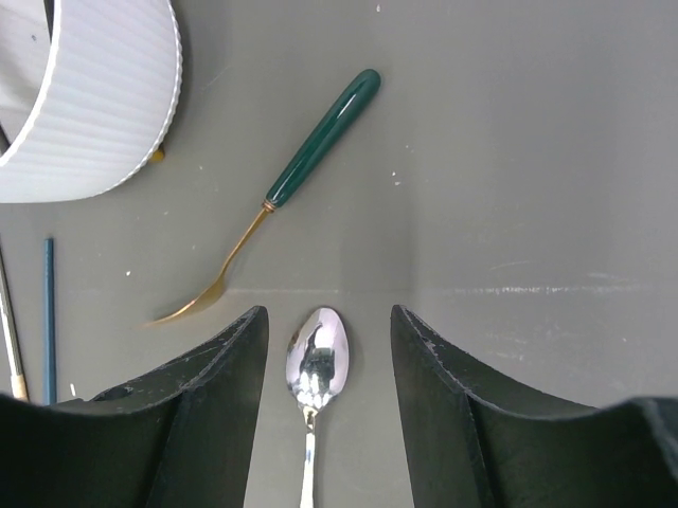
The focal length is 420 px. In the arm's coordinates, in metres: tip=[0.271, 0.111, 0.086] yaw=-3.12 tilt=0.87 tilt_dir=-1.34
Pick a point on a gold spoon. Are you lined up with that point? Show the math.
Gold spoon: at (346, 108)
Spot straight below the gripper: (362, 291)
Error right in the image ≈ -0.006 m
Error up in the image ≈ 0.092 m
Image right, in the arm's axes = (cos(yaw), sin(yaw)) = (cos(-3.12), sin(-3.12)) = (-1.000, -0.022)
Image up, in the arm's axes = (-sin(yaw), cos(yaw)) = (0.022, -1.000)
Move = error right × image right + error up × image up = -0.006 × (-1.000, -0.022) + 0.092 × (0.022, -1.000) = (0.008, -0.092) m
Target = tip + move = (0.271, 0.111) + (0.008, -0.092) = (0.279, 0.019) m
Length of the move = √(0.008² + (-0.092)²) = 0.092 m
Lined up (within 0.02 m)? 0.092 ≥ 0.02, so no
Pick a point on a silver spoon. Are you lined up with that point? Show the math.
Silver spoon: at (319, 348)
Spot straight below the gripper: (362, 291)
Error right in the image ≈ -0.023 m
Error up in the image ≈ -0.032 m
Image right, in the arm's axes = (cos(yaw), sin(yaw)) = (cos(-3.12), sin(-3.12)) = (-1.000, -0.022)
Image up, in the arm's axes = (-sin(yaw), cos(yaw)) = (0.022, -1.000)
Move = error right × image right + error up × image up = -0.023 × (-1.000, -0.022) + (-0.032) × (0.022, -1.000) = (0.022, 0.033) m
Target = tip + move = (0.271, 0.111) + (0.022, 0.033) = (0.293, 0.144) m
Length of the move = √(0.022² + 0.033²) = 0.040 m
Lined up (within 0.02 m)? 0.040 ≥ 0.02, so no
